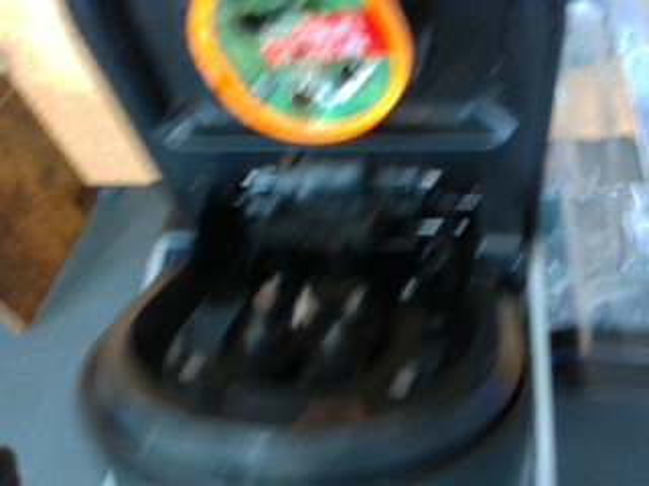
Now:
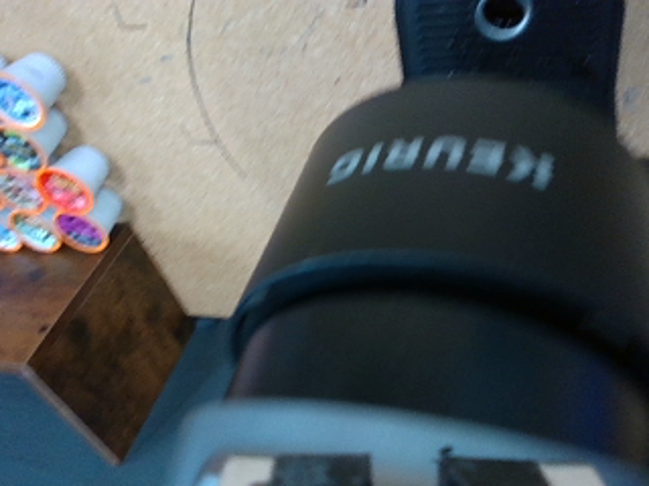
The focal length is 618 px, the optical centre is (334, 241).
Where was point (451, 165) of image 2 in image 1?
out of view
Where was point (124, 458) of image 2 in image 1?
[31, 322]
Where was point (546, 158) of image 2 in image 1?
out of view
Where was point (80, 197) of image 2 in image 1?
out of view
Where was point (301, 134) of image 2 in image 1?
out of view
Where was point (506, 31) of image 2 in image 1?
out of view
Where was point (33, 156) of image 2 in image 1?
out of view
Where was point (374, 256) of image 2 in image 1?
out of view
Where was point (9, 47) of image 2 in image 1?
out of view
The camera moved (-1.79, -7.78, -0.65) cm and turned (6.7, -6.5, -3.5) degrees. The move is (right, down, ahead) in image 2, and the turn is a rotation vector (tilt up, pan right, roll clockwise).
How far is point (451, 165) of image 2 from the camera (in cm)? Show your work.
Same point in image 1: out of view, so can't triangulate
Depth by eye: about 15.0 cm
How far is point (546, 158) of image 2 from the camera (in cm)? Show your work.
Same point in image 1: out of view, so can't triangulate
Depth by eye: about 15.4 cm
